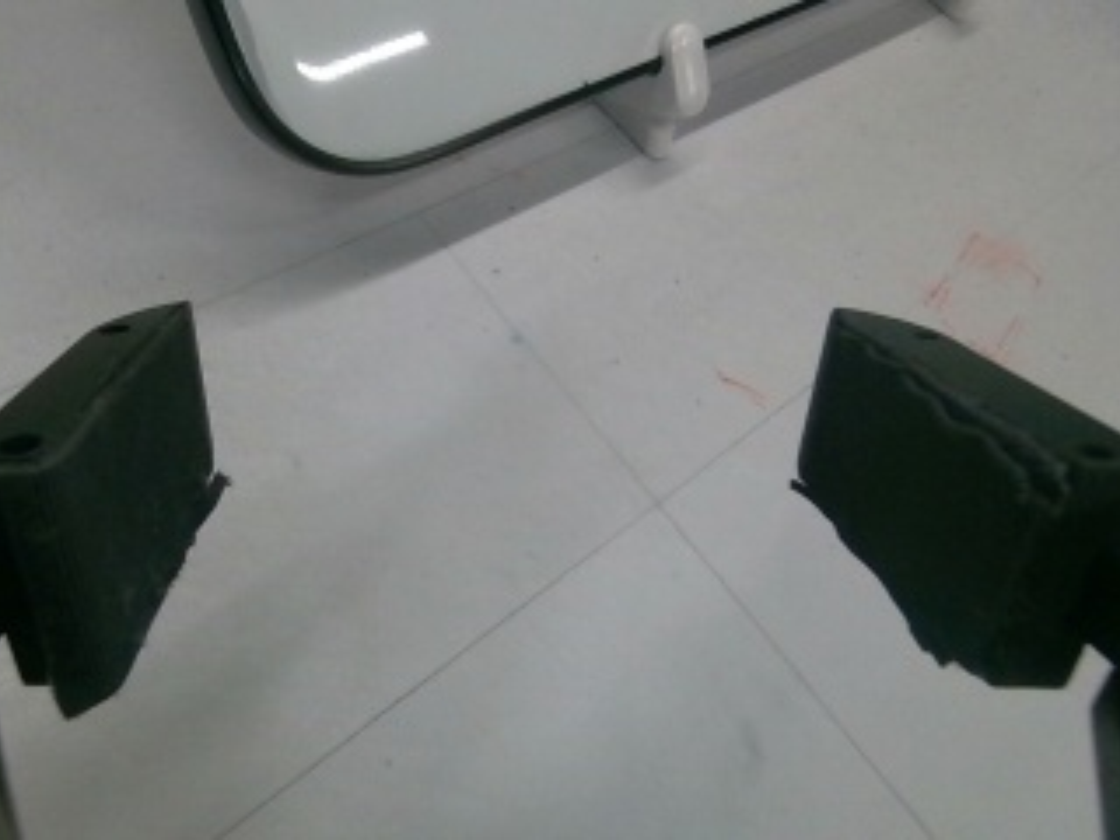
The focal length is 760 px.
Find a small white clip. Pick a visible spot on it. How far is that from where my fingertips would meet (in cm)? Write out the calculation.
Where the fingertips would meet: pixel (495, 387), depth ≈ 10.8 cm
Small white clip: pixel (659, 99), depth ≈ 20.2 cm
Ahead = object depth − fingertip depth = 20.2 − 10.8 = 9.4 cm
Right of the fingertips ≈ 4.8 cm
Down from the fingertips ≈ -8.1 cm
Straight-line distance = √(ahead² + right² + down²) = √(9.4² + 4.8² + (-8.1)²) = 13.3 cm
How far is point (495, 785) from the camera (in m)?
0.135
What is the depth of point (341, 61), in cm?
14.8
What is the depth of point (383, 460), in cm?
16.1
